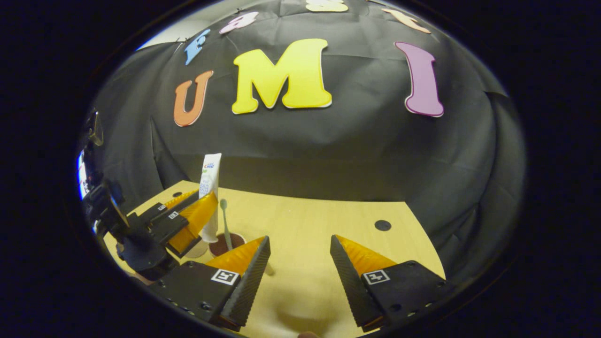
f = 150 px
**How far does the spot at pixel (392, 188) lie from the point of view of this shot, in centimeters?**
Approx. 44.4 centimeters.

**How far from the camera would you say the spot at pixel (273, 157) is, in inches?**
Approx. 19.2 inches.

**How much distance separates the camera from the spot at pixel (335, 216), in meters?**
Approx. 0.424 meters.

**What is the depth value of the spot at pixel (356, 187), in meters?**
Approx. 0.474 meters.

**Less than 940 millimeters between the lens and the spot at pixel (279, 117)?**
Yes.

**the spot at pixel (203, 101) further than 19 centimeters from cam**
Yes.

